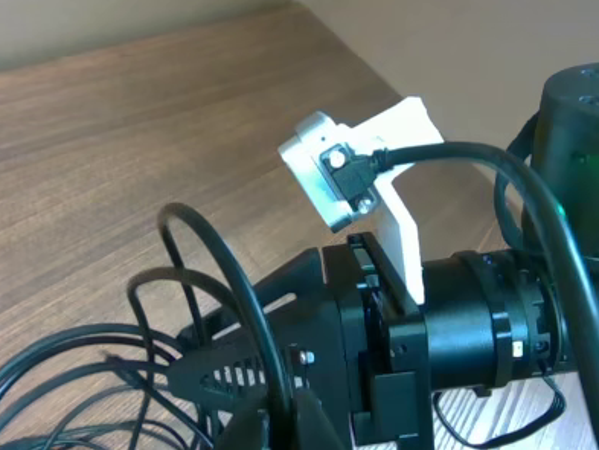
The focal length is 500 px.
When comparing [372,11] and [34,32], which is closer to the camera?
[34,32]

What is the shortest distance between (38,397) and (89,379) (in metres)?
0.037

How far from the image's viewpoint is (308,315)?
7.34 inches

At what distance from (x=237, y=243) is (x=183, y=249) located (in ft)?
0.197

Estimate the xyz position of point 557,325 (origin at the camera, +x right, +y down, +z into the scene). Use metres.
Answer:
(0.100, 0.039, 0.192)

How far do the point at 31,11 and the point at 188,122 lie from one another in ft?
0.638

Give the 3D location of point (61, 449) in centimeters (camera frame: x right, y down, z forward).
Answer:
(-17.1, 16.1, 34.6)

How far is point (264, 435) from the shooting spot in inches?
2.87

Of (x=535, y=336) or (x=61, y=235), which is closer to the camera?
(x=535, y=336)

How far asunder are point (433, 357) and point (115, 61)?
0.545 metres

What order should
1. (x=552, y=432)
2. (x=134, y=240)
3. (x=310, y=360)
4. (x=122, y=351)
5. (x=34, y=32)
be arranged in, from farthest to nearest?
1. (x=552, y=432)
2. (x=34, y=32)
3. (x=134, y=240)
4. (x=122, y=351)
5. (x=310, y=360)

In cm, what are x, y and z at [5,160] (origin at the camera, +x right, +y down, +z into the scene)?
(-27.5, -6.0, 45.2)

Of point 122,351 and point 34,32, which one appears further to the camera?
point 34,32

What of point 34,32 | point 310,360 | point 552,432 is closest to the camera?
point 310,360

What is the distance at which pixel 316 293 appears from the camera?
0.642 feet

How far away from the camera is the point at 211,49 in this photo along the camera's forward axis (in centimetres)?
69.3

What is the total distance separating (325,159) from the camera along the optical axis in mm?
180

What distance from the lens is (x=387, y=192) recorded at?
0.186 meters

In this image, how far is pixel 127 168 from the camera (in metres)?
0.512

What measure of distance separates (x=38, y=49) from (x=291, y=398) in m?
0.585

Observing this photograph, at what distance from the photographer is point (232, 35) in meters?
0.733

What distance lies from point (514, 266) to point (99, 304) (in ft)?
1.114

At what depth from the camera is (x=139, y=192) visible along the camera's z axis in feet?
1.645
